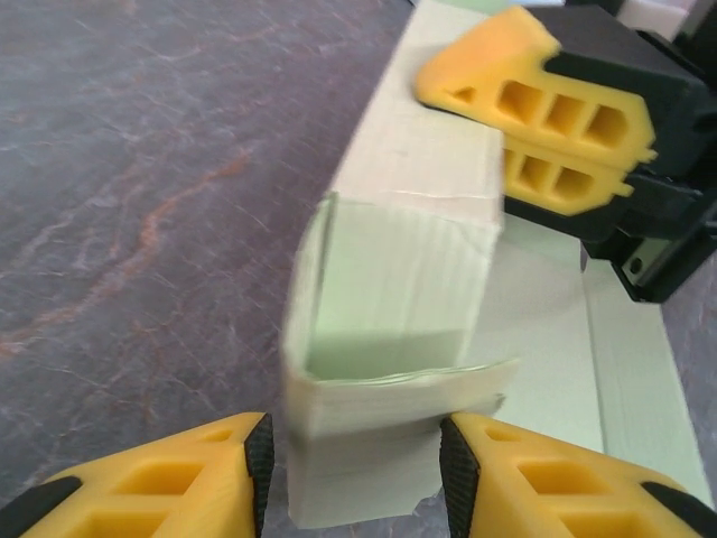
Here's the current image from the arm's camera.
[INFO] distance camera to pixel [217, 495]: 6.1 cm
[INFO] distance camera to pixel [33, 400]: 15.5 cm
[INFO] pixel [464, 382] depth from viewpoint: 8.6 cm
